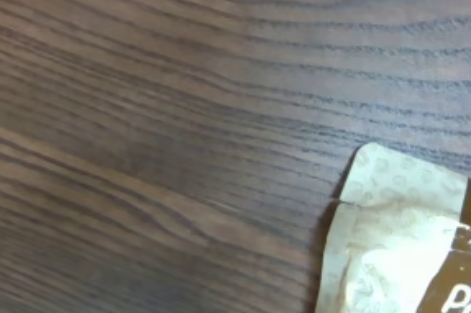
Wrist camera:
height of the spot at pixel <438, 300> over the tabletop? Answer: 1.9 cm
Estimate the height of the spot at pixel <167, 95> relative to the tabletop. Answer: 0.0 cm
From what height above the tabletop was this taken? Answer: 22.3 cm
